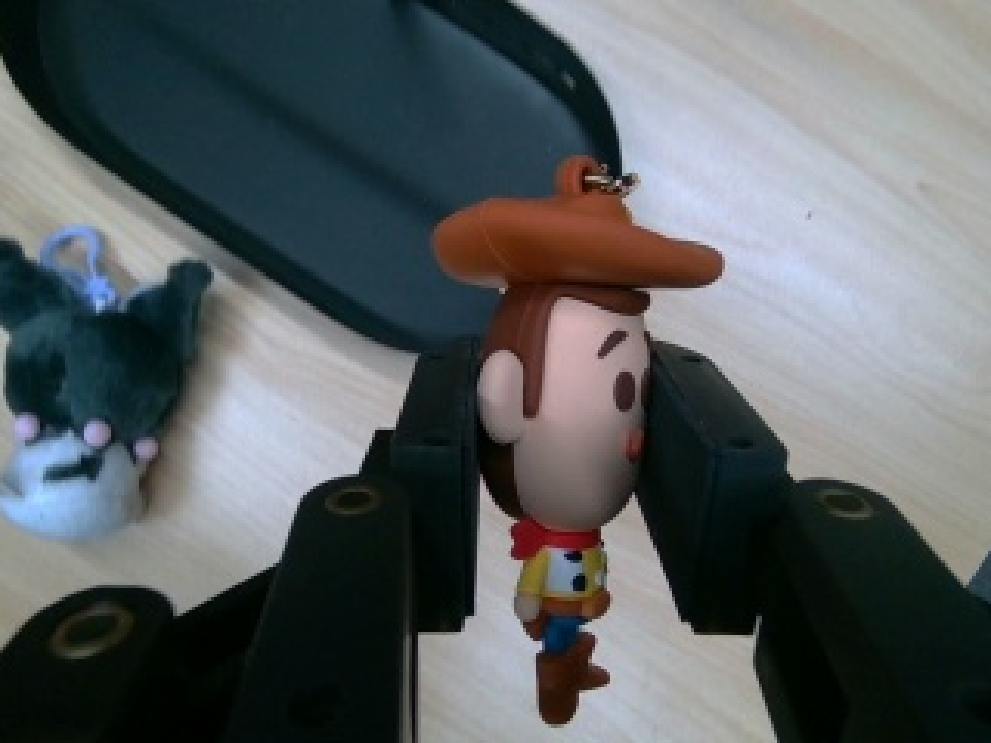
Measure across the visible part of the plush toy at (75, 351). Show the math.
Actual size ≈ 13.3 cm
Opposite edges: (37, 530), (99, 243)
Apparent size = √((99 - 37)² + (530 - 243)²) = 294 px
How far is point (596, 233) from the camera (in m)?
0.087
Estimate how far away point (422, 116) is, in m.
0.311
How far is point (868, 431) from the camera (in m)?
0.314
